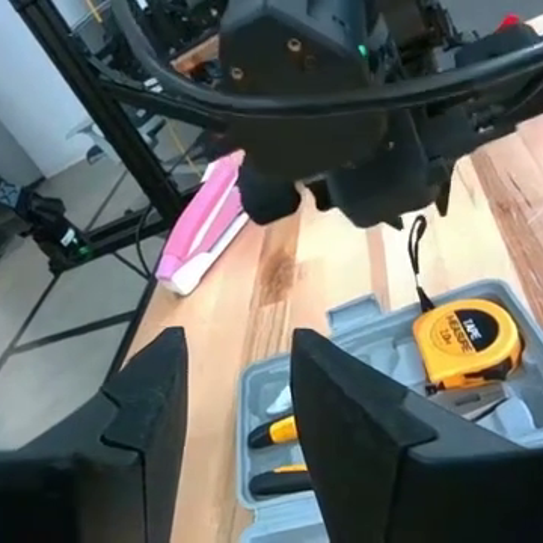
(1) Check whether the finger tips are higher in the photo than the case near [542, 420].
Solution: Yes.
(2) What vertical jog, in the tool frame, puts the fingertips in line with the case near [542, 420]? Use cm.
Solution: For the arm to point straight at the case near [542, 420], its up/down shift in the end effector's frame is 10.9 centimeters down.
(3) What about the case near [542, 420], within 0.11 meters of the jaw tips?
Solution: no
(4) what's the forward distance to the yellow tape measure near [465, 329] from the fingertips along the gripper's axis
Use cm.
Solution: The yellow tape measure near [465, 329] is 18.2 centimeters ahead.
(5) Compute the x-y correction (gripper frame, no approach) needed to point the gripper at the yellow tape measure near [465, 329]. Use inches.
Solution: The sideways and vertical offset from the gripper's axis to the yellow tape measure near [465, 329] is 6.1 inches to the right and 3.6 inches down.
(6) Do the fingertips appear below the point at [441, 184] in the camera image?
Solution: Yes.
